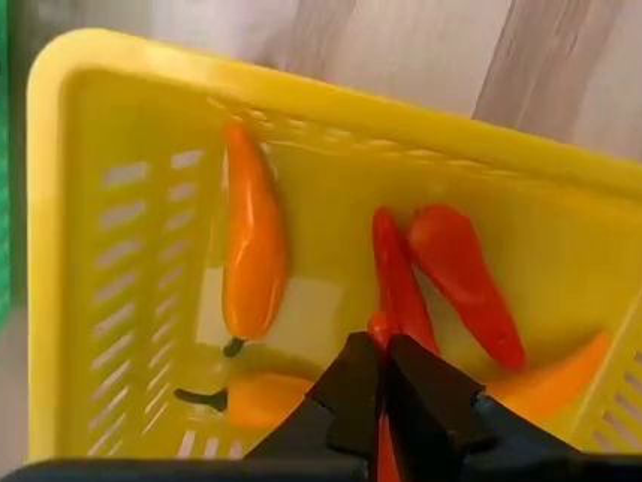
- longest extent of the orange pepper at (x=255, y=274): 4.9 centimeters
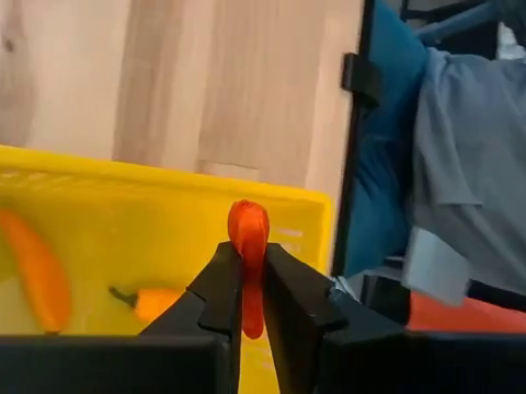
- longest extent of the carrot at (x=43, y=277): 5.0 centimeters
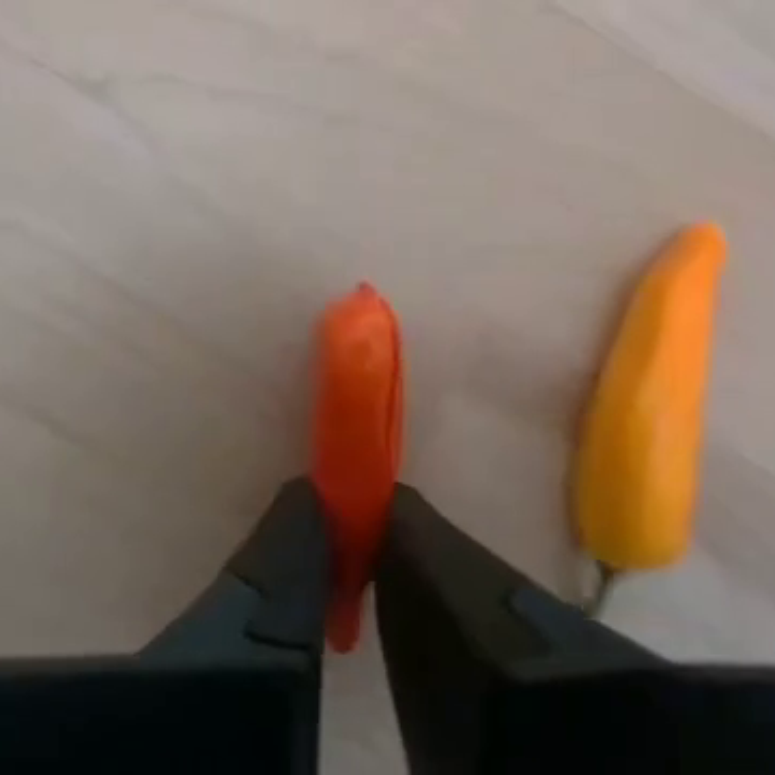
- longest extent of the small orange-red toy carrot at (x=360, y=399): 5.2 centimeters
